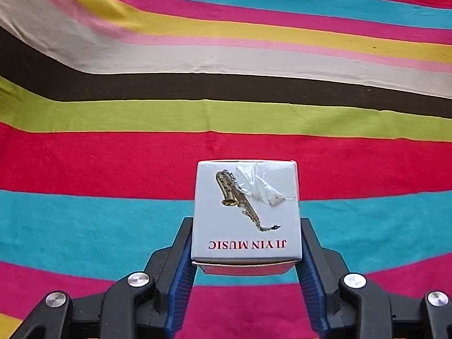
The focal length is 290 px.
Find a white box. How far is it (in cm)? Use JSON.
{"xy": [245, 223], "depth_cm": 10.0}
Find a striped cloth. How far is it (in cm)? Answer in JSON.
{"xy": [120, 54], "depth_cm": 30.8}
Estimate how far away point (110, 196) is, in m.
0.202
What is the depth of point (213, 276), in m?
0.177
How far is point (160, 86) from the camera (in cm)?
28.3
